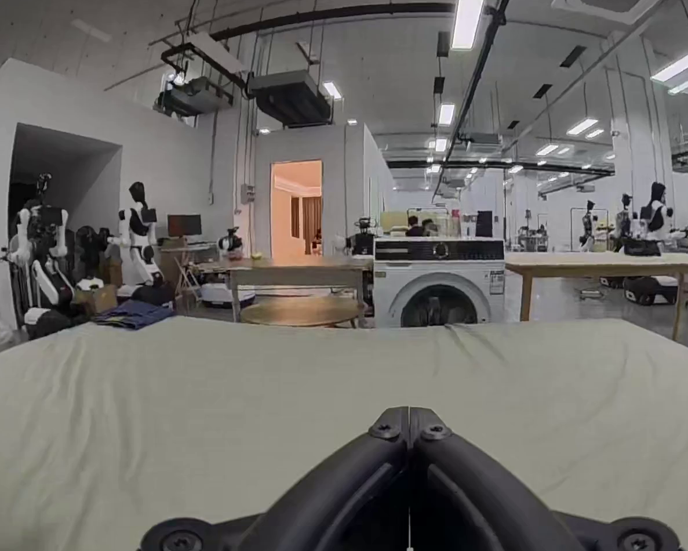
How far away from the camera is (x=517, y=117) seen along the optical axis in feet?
25.27

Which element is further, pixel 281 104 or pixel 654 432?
pixel 281 104

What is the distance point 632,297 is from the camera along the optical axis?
2.97 m

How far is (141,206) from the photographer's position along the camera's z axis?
343.7cm

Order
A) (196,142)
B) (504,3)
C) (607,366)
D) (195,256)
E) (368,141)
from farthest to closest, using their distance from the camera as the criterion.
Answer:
(368,141) → (196,142) → (195,256) → (504,3) → (607,366)

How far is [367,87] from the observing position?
27.022 ft

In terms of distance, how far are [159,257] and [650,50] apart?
1021.8cm

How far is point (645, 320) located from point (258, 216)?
6.75 m

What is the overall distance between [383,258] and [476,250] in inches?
15.97

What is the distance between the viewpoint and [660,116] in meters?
3.83

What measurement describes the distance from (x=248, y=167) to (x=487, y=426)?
678.5 cm

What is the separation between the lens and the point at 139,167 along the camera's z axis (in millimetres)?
4581

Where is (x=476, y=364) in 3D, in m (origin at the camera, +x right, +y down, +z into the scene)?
(0.290, 0.202, 0.676)

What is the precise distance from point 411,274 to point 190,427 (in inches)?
43.34

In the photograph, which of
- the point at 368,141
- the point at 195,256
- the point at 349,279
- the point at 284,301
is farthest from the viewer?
the point at 368,141

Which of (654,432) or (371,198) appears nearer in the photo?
(654,432)

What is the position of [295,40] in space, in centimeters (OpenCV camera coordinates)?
(-129.5, -505.8, 604.0)

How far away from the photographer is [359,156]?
6299 millimetres

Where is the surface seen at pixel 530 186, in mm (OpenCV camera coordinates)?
(4345, -2128, 6713)

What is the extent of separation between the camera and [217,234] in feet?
20.14

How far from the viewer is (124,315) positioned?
41.70 inches

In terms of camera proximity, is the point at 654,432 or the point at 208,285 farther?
the point at 208,285

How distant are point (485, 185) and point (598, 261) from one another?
21.645 ft
